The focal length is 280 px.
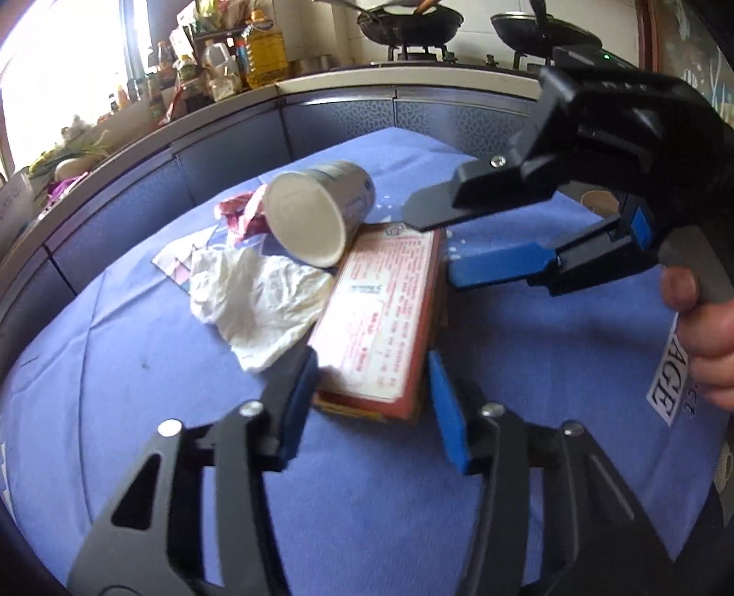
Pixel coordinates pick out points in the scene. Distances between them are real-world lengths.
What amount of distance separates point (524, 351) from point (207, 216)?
334mm

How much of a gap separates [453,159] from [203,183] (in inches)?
24.60

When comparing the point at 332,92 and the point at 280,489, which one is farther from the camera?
the point at 332,92

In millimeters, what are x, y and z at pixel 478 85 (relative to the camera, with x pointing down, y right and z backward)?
(-418, 220, -432)

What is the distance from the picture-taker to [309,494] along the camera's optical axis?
10.7 centimetres

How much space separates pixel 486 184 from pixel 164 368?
0.22 meters

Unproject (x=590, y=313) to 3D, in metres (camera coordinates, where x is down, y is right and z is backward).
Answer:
(0.017, 0.156, -0.156)

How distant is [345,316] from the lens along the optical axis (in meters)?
0.14

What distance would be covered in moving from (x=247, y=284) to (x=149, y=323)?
112 mm

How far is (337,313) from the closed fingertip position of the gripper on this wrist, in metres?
0.03

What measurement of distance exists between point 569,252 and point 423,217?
0.09 meters

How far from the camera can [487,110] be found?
475 mm

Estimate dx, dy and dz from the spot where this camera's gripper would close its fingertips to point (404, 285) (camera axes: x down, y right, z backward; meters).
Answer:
(-0.037, 0.017, -0.011)

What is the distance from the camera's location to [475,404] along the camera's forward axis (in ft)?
0.26

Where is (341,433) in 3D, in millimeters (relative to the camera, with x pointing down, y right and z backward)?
(72, -14, -128)

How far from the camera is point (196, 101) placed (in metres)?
0.71

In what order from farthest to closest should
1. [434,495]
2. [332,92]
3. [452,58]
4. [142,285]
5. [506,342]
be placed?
[332,92] > [452,58] > [142,285] > [506,342] > [434,495]

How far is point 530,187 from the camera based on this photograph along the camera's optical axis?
2.80 inches

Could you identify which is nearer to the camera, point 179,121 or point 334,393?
point 334,393

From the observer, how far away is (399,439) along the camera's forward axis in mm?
124

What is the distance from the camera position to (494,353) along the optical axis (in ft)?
0.49

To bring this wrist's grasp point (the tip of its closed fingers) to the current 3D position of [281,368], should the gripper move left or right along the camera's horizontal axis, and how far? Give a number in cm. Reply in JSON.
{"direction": "left", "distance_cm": 5.1}

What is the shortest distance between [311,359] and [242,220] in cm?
15.3

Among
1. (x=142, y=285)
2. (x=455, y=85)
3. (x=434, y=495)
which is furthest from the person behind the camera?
(x=455, y=85)

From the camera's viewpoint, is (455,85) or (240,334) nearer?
(240,334)

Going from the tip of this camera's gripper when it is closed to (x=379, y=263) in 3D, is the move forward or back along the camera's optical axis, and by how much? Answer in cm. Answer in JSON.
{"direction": "forward", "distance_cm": 2.5}

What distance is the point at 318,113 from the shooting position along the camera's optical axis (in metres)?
0.68
